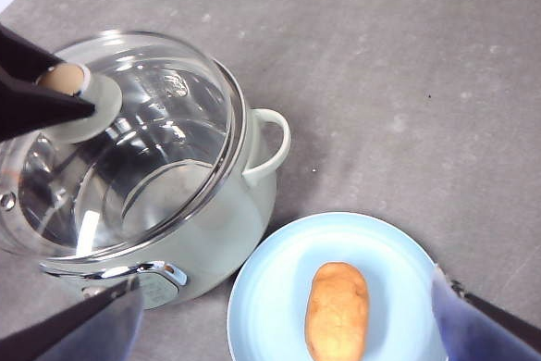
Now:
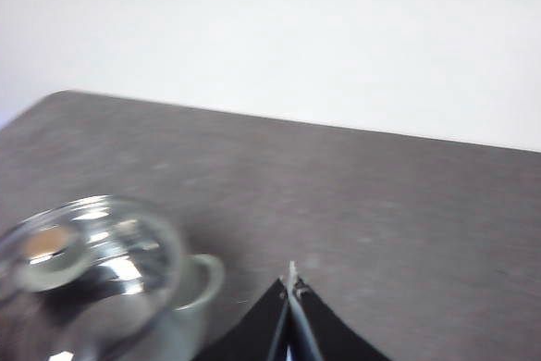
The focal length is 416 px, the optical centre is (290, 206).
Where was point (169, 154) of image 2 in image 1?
[217, 1]
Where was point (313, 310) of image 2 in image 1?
on the gripper
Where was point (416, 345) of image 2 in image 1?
[532, 220]
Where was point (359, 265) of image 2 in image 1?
[457, 126]
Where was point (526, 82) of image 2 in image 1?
out of view
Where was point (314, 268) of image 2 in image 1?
[399, 132]
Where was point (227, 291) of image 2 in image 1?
[295, 159]
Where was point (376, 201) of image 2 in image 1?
[481, 46]
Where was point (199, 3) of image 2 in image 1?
out of view
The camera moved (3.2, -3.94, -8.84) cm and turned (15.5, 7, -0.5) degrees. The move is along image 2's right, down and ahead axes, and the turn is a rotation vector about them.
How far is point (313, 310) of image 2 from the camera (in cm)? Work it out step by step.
Match in image 1: it moves with the camera, so can't triangulate
Depth by eye ≈ 10.4 cm
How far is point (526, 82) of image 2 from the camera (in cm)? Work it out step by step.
Match in image 1: out of view, so can't triangulate
Depth by eye ≈ 67.2 cm
